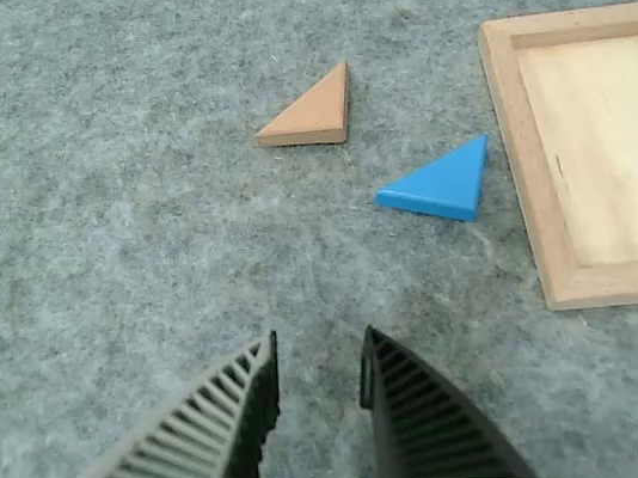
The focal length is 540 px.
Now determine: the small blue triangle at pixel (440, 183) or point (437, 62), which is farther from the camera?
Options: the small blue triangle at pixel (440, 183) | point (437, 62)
point (437, 62)
